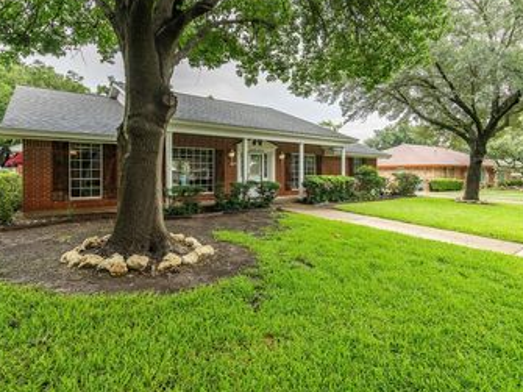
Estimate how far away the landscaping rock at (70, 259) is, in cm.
493.0
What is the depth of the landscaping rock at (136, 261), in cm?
468.2
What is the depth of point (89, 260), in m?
4.73
